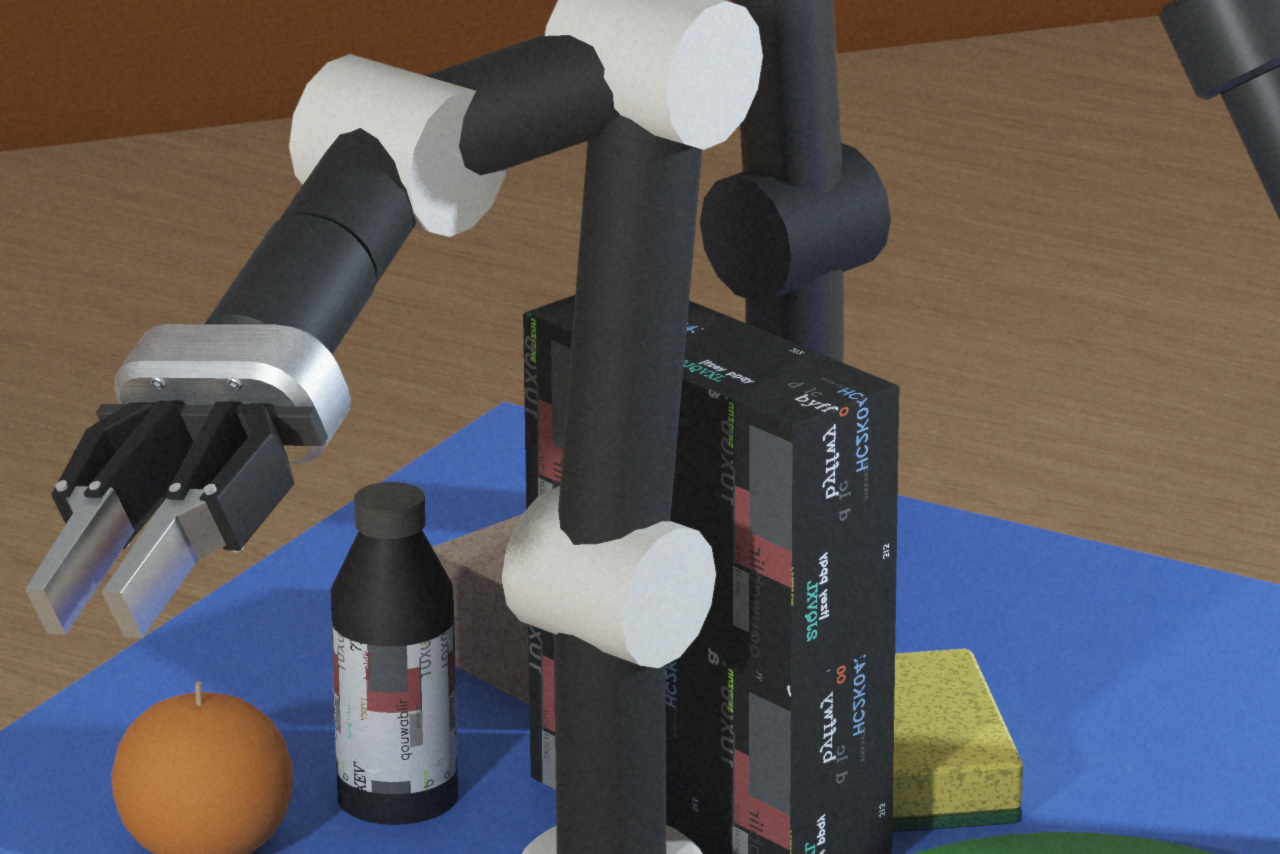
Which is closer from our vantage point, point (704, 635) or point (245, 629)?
point (704, 635)

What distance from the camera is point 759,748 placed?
2.159 meters

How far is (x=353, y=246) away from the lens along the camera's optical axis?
1970 mm

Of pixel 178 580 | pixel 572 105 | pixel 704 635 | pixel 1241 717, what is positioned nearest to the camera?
pixel 178 580

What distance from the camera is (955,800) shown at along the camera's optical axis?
2234mm

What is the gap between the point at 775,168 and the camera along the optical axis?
7.924 ft

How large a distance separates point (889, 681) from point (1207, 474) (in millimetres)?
2350

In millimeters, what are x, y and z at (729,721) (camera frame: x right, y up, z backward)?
(37, -123, -2168)

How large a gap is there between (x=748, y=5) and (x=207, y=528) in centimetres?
60.4

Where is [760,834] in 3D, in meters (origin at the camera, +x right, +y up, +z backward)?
(0.050, -0.170, -2.174)

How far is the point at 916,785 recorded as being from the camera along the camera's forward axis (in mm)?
2229

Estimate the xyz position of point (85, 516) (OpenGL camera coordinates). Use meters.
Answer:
(-0.201, -0.032, -1.885)

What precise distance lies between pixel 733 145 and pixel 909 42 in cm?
35.2

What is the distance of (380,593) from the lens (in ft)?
7.238

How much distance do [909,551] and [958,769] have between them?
0.920ft

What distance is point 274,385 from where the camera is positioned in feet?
6.237

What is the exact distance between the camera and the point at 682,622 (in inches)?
82.24

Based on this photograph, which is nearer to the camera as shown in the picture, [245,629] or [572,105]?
[572,105]

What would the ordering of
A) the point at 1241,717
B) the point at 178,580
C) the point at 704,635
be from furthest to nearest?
the point at 1241,717
the point at 704,635
the point at 178,580

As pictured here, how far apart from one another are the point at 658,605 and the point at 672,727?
13.7 cm

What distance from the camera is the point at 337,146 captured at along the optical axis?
2.009 m

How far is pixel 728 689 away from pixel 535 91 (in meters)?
0.294

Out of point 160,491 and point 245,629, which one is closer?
point 160,491
